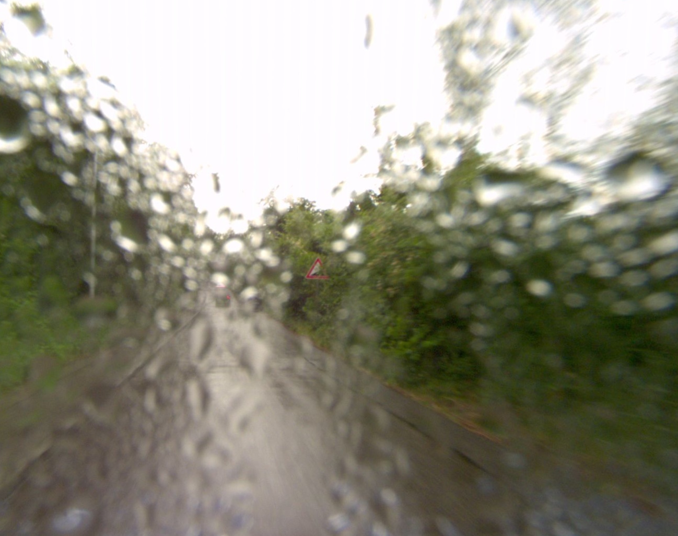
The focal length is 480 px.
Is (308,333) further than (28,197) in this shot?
Yes

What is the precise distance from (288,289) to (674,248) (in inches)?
673

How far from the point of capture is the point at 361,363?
10569 mm

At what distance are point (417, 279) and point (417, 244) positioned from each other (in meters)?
0.58

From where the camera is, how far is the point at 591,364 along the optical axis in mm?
5805

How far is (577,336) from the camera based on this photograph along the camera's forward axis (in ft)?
17.0

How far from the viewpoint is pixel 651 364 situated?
4739 mm

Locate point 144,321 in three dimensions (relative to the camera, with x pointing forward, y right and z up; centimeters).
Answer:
(1953, -868, -232)

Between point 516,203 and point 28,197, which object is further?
point 28,197

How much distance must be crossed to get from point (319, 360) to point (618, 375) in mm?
7836

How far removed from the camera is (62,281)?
509 inches

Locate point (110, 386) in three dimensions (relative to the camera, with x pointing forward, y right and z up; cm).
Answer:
(740, -395, -204)

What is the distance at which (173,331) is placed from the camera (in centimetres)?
1908

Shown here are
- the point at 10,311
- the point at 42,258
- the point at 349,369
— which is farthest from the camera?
the point at 42,258

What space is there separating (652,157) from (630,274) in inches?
38.2

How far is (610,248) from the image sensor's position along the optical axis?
4800 mm

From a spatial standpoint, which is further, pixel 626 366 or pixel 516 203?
pixel 516 203

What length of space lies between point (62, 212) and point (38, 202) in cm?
84

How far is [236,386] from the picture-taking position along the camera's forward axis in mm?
8252

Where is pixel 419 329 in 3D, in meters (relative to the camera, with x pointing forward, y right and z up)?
(8.31, 1.16, -1.02)

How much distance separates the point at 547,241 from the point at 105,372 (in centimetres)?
762

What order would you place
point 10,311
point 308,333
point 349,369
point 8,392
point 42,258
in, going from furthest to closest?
1. point 308,333
2. point 42,258
3. point 349,369
4. point 10,311
5. point 8,392

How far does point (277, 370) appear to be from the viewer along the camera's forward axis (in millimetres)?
10549
